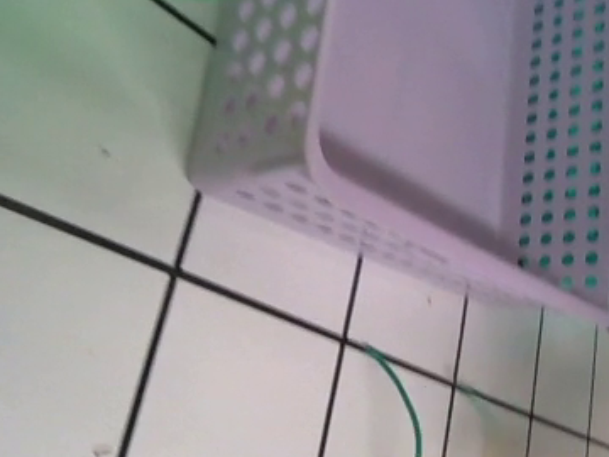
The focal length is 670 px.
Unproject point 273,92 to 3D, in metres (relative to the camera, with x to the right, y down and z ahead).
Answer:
(-0.011, -0.049, 0.246)

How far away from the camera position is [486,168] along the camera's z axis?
17.06 inches

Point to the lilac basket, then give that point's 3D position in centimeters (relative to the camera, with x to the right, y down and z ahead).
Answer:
[416,48], at (6.7, -10.6, 39.3)

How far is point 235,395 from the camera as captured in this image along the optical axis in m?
0.28

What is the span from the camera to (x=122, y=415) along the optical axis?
250 mm

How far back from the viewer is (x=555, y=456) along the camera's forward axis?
471 millimetres

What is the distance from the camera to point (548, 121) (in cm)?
43.5

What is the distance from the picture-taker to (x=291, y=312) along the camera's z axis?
310 mm

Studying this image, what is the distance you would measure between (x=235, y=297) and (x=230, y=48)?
0.10 metres

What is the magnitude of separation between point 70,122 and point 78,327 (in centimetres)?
7.2

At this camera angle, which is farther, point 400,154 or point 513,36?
point 513,36

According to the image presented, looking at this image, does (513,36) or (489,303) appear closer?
(489,303)

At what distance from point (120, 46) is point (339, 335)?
16.2 centimetres

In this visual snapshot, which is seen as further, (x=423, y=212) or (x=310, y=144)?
(x=423, y=212)

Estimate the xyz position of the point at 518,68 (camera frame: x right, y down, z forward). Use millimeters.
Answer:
(153, -114, 466)

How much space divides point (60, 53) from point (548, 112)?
0.31 meters

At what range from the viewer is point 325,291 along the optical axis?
12.85 inches

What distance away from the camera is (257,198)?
0.27 meters
